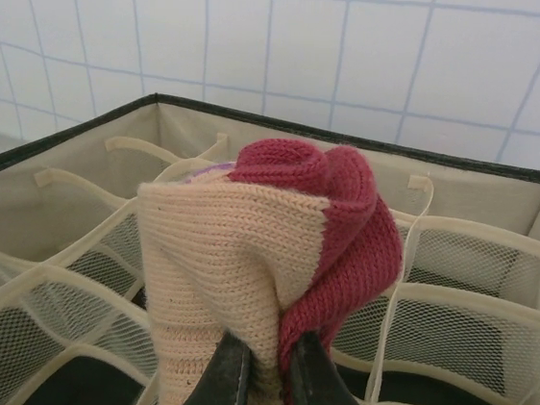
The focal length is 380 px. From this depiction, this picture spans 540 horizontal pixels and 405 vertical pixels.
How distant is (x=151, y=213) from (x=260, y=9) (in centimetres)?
28.2

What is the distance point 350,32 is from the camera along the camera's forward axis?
0.983 feet

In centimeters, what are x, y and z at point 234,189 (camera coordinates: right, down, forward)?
(-0.7, -0.3, 7.5)

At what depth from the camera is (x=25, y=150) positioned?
9.25 inches

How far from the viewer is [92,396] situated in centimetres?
20.8

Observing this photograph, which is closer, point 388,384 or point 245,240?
point 245,240

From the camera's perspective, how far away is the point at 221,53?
1.147ft

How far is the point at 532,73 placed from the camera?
0.875ft

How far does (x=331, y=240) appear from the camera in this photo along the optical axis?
2.89 inches

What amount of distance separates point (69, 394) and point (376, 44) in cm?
31.7

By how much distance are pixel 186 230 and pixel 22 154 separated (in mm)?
208

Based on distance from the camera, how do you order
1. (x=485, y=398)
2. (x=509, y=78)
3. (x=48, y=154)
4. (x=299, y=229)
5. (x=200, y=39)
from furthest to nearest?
(x=200, y=39)
(x=509, y=78)
(x=48, y=154)
(x=485, y=398)
(x=299, y=229)

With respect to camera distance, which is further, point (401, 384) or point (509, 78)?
point (509, 78)

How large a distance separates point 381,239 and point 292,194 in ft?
0.083

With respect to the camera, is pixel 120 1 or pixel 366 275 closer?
pixel 366 275

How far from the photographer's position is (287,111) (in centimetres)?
35.1

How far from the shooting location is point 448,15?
0.885 feet

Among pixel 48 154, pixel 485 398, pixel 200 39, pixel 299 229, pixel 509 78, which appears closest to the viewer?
pixel 299 229

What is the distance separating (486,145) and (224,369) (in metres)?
0.304

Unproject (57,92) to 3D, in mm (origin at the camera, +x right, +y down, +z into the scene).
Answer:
(-263, -136, 455)

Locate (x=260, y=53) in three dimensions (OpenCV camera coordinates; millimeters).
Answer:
(-8, -133, 335)

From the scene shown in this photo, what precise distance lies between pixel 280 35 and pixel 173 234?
11.09 inches

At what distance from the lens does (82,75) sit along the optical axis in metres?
0.426
